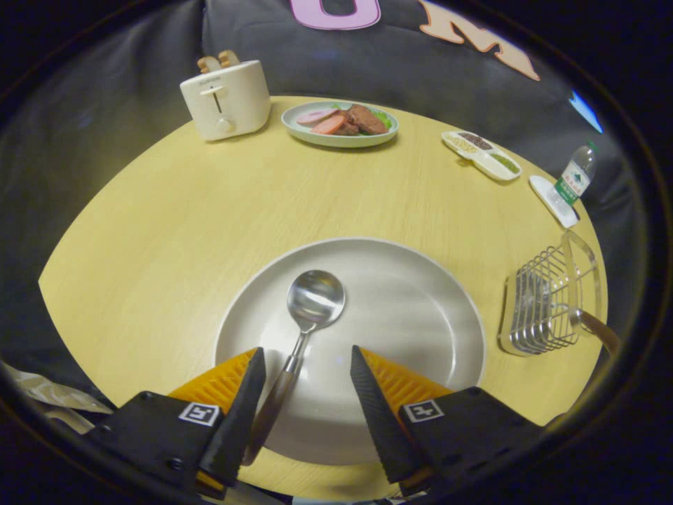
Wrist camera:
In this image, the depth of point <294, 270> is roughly 18.5 centimetres.
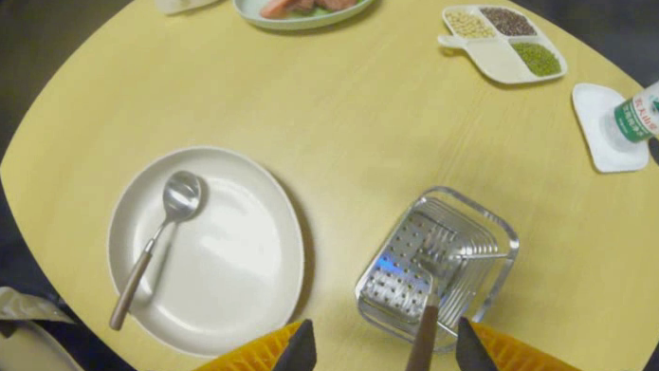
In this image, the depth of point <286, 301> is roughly 24.2 centimetres.
